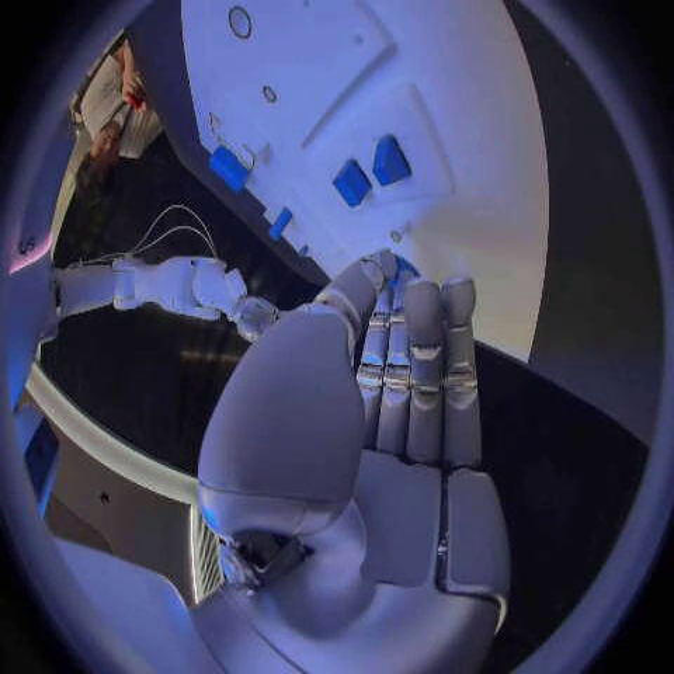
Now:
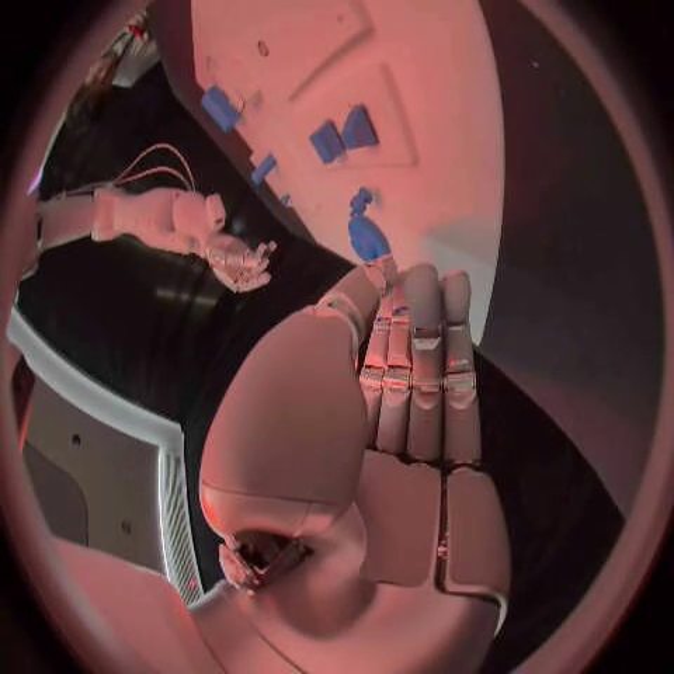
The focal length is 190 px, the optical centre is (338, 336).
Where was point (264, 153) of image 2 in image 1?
[279, 208]
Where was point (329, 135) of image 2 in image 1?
[353, 175]
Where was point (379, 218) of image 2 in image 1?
[415, 254]
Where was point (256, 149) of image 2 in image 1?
[270, 205]
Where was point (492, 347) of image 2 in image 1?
[541, 360]
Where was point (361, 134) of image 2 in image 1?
[391, 167]
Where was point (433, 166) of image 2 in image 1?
[474, 189]
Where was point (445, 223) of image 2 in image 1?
[489, 247]
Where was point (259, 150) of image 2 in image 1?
[273, 206]
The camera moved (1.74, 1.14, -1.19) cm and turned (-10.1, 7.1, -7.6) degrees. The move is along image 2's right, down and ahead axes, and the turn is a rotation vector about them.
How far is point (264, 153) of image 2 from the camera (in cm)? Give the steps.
In image 1: (279, 208)
Lens distortion: too large to triangulate
Depth ~ 22.6 cm
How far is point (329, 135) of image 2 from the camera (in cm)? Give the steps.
In image 1: (353, 175)
Lens distortion: too large to triangulate
Depth ~ 10.3 cm
